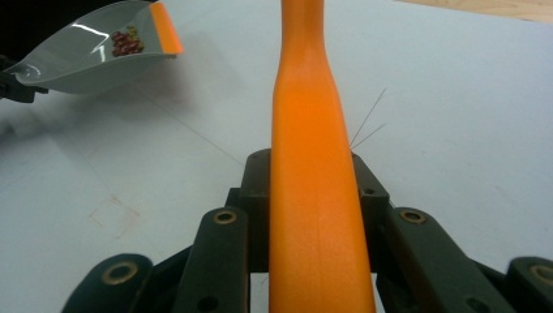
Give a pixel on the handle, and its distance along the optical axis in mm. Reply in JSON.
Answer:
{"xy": [312, 162], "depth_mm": 80}

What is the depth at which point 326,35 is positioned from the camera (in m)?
0.341

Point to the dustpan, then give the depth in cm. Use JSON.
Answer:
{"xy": [91, 52], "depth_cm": 33.7}

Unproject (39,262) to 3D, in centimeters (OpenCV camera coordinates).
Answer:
(-18.3, 8.3, 21.8)

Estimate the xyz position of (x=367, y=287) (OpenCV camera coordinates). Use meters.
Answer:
(0.020, 0.029, 0.063)

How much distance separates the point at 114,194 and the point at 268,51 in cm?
23.0

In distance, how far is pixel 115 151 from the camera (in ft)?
0.929

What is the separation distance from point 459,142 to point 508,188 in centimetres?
4.4

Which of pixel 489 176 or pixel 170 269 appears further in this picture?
pixel 489 176

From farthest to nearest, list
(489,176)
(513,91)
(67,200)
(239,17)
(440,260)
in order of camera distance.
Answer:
(239,17) → (67,200) → (513,91) → (489,176) → (440,260)

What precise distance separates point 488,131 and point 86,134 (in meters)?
0.383

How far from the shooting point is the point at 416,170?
20.6cm

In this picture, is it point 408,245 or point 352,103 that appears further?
point 352,103

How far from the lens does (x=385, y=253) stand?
0.074 meters

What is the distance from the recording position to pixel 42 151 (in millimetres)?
306

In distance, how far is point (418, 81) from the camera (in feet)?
0.862

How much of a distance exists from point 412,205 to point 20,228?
319 mm

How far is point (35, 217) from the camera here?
248 mm

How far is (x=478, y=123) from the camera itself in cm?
22.1
